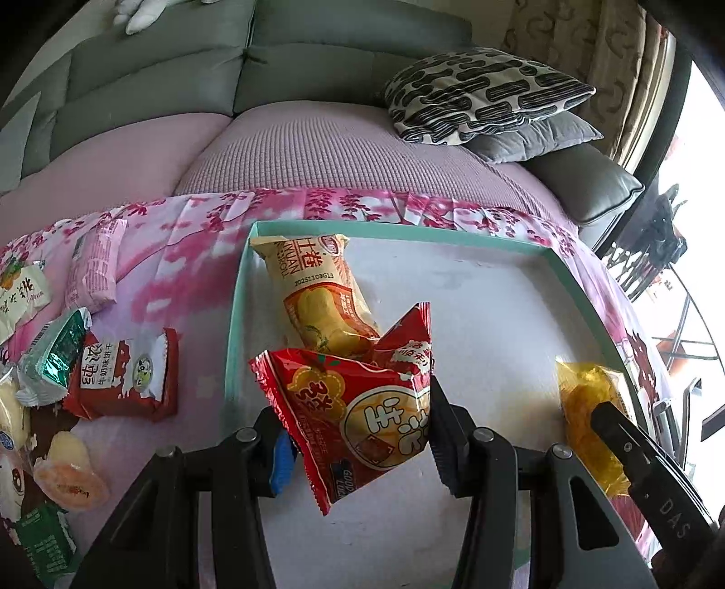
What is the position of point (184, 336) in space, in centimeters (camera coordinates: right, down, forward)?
(-11.0, 1.5, 14.7)

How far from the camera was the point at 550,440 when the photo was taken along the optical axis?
14.2 centimetres

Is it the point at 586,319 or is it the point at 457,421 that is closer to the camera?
the point at 457,421

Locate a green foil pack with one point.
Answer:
(55, 358)

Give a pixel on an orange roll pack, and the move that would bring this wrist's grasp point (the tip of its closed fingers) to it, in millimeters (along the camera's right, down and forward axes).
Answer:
(317,294), offset (-21, -43, 5)

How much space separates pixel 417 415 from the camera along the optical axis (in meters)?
0.09

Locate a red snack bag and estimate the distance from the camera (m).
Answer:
(362,407), 0.085 m

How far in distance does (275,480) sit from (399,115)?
535 mm

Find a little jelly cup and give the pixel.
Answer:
(68, 470)

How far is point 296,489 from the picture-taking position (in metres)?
0.11

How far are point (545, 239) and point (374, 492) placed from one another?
36.6 centimetres

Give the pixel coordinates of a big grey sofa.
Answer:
[317,67]

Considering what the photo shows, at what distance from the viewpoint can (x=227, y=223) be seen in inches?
8.55

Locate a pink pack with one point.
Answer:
(93, 267)

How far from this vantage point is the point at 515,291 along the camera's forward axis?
0.747 ft

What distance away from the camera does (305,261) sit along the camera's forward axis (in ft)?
0.48

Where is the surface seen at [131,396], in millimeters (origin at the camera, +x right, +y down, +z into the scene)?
(-114, 42, 98)

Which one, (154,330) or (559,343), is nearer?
(154,330)

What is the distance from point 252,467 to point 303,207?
22.5cm

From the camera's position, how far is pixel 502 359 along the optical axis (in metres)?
0.18

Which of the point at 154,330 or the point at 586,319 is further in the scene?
the point at 586,319

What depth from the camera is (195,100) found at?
1.695 ft

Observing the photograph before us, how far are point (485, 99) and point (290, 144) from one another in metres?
0.35
